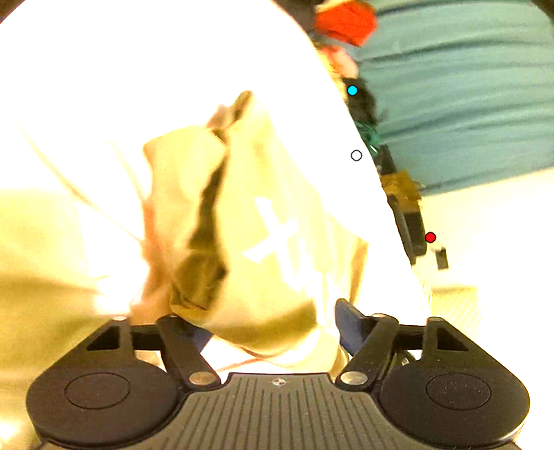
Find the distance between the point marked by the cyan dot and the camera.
About 1.190 metres.
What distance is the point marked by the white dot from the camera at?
About 0.574 metres.
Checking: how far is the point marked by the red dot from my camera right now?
About 1.847 metres.
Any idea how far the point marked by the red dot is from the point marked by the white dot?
About 1.655 metres.
